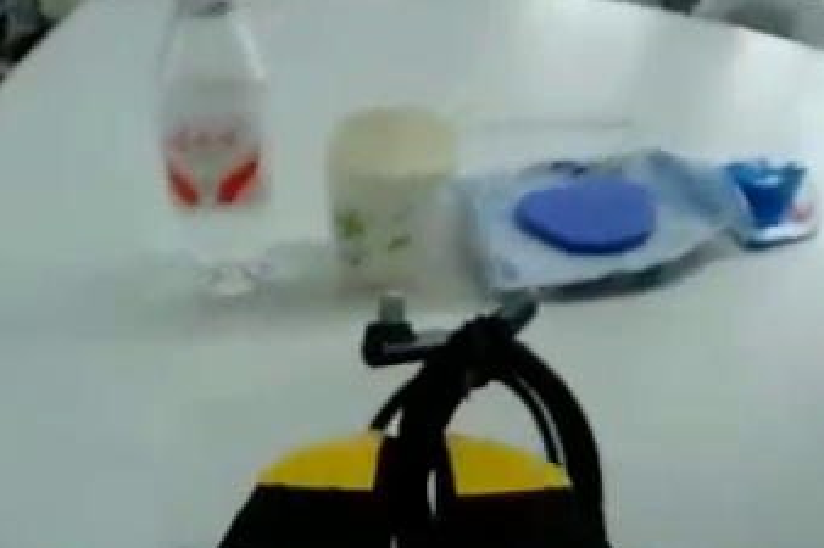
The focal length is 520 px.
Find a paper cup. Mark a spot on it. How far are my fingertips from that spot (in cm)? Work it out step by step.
Where the fingertips would meet: at (397, 415), depth ≈ 12.4 cm
Paper cup: at (391, 154), depth ≈ 25.8 cm
Forward = object depth - fingertip depth = 25.8 - 12.4 = 13.4 cm
Right of the fingertips ≈ -0.6 cm
Down from the fingertips ≈ -8.1 cm
Distance = sqrt(forward^2 + right^2 + down^2) = sqrt(13.4^2 + (-0.6)^2 + (-8.1)^2) = 15.7 cm
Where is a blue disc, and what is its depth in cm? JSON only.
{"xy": [596, 215], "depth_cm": 34.1}
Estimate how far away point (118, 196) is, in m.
0.330
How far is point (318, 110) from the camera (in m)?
0.454
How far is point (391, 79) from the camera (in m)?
0.529
